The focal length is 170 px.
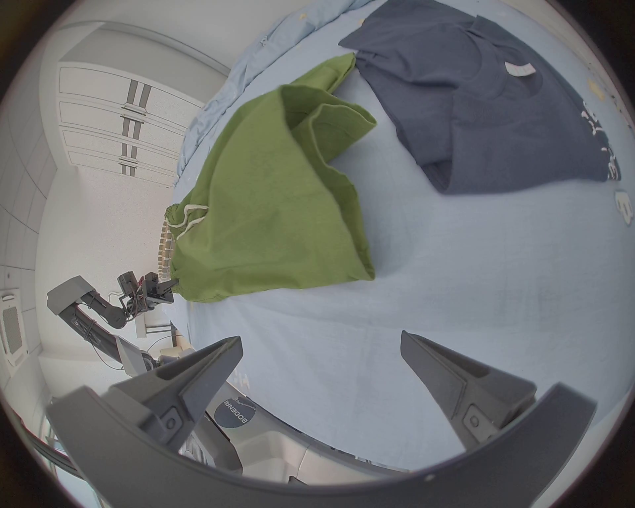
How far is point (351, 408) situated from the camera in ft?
0.436

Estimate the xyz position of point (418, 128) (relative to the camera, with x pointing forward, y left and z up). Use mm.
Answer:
(113, -88, 108)

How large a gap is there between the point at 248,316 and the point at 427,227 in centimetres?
25.0

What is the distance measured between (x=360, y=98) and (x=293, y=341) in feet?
0.997

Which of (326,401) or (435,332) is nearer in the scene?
(435,332)

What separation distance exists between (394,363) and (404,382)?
0.019 m

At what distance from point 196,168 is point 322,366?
85.0 centimetres

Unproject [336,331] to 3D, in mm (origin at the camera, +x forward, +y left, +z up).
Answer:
(154, -19, -73)

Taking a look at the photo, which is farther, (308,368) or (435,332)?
(308,368)

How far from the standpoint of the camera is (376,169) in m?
0.143

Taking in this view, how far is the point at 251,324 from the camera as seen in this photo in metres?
0.235

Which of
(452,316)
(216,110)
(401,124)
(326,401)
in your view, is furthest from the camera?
(216,110)

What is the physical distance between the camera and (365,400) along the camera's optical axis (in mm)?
126

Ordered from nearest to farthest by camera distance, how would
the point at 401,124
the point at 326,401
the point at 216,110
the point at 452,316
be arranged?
1. the point at 452,316
2. the point at 401,124
3. the point at 326,401
4. the point at 216,110

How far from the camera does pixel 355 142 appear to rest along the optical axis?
5.72 inches

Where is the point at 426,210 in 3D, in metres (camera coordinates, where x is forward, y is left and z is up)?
(0.115, -0.084, 0.034)

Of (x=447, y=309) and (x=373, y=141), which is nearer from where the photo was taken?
(x=447, y=309)

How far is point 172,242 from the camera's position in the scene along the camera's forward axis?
42.1cm

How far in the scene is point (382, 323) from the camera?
12.9 centimetres

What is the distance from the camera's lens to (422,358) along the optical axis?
6.5cm

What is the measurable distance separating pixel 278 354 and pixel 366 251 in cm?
16.8

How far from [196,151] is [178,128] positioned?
800mm

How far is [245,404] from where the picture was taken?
0.793 feet
